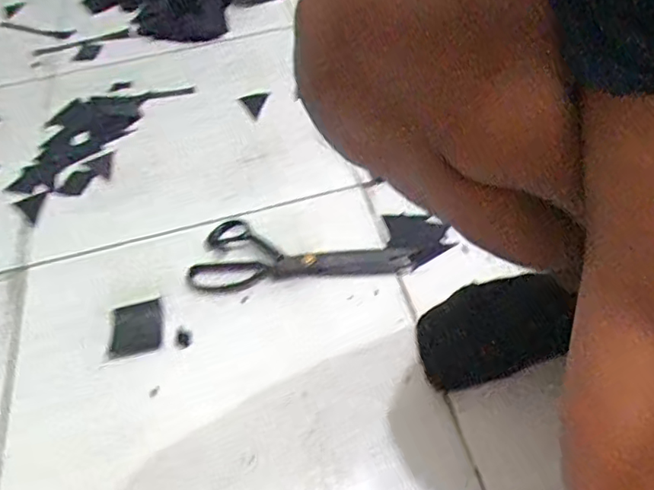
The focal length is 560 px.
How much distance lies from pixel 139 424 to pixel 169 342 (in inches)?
3.30

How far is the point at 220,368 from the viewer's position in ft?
1.792

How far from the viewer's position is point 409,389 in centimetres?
50.6

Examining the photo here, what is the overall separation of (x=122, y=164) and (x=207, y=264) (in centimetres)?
21.3

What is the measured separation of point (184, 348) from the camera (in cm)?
56.5

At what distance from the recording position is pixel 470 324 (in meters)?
0.532

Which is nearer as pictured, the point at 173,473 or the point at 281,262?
the point at 173,473

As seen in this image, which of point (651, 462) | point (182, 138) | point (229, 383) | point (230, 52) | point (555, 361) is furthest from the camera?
point (230, 52)

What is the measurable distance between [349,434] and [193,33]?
105.4 centimetres

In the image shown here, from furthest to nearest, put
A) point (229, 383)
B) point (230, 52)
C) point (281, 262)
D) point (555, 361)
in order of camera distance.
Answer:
1. point (230, 52)
2. point (281, 262)
3. point (229, 383)
4. point (555, 361)

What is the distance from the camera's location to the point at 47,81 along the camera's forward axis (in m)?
0.891

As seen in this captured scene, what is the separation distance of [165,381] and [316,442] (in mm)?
160

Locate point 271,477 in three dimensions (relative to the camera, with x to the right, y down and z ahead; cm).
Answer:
(-4.6, 19.4, 47.3)

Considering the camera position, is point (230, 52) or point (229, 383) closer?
point (229, 383)

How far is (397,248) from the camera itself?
604 mm

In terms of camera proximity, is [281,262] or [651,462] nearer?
[651,462]

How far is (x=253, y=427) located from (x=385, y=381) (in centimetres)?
12.4

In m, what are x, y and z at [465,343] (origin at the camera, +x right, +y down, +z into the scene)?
(0.131, 0.093, 0.522)

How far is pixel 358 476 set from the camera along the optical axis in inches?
18.39

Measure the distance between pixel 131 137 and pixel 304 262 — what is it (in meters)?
0.342

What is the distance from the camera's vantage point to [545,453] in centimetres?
45.0

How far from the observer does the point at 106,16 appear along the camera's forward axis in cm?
101.9

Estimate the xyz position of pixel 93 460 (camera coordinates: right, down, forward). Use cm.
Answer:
(-19.9, 18.5, 49.7)
